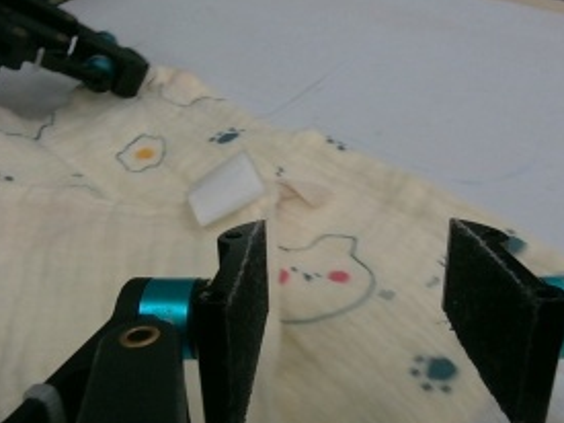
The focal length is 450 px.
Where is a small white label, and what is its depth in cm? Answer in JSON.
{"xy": [226, 196], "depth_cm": 19.6}
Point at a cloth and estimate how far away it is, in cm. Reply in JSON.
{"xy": [31, 280], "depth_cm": 17.6}
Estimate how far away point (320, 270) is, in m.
0.187
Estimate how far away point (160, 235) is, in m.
0.190
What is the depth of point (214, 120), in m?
0.260
